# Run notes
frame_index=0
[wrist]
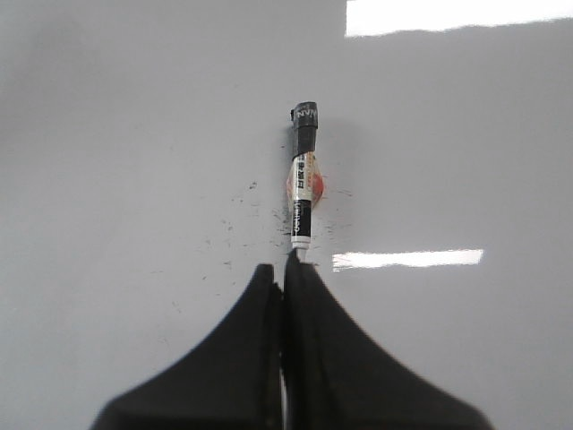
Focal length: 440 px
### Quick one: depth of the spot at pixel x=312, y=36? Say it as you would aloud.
Thirty-nine centimetres

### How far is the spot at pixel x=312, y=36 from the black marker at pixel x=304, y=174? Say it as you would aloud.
Fourteen centimetres

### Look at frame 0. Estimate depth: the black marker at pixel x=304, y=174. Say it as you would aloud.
Thirty-three centimetres

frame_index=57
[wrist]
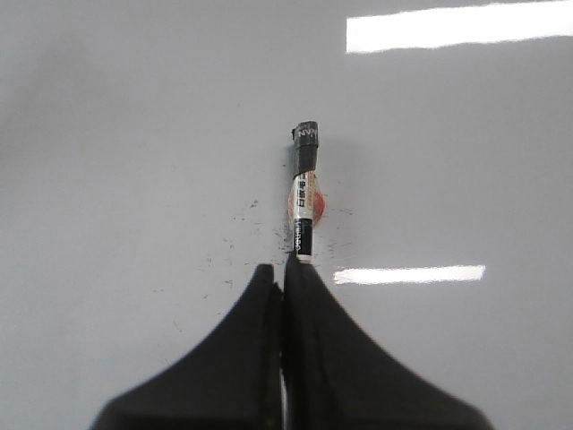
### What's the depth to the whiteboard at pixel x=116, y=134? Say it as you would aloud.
Thirty-eight centimetres

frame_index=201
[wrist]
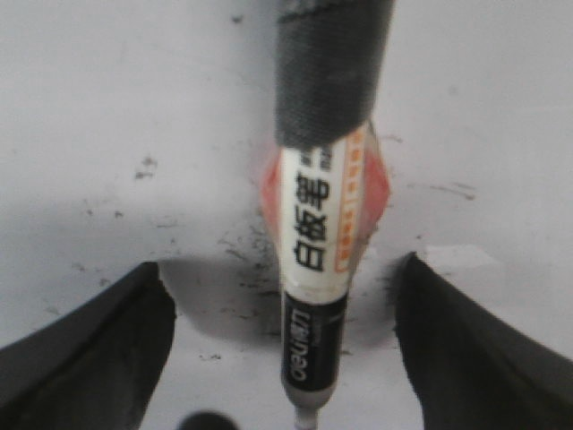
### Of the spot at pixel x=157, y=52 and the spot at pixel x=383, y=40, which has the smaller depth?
The spot at pixel x=383, y=40

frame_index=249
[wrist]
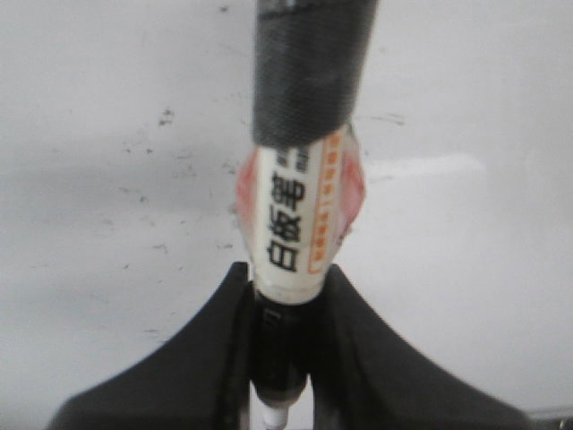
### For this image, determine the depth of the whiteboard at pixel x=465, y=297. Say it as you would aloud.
Twenty-three centimetres

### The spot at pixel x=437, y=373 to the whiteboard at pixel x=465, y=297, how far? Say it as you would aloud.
Seventeen centimetres

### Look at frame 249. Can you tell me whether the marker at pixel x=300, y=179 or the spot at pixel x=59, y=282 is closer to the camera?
The marker at pixel x=300, y=179

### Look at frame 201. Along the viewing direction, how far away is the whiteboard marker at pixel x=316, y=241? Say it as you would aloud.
Nine centimetres

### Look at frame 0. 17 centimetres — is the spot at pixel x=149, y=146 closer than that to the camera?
No

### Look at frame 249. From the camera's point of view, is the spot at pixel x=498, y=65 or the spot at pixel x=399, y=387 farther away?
The spot at pixel x=498, y=65

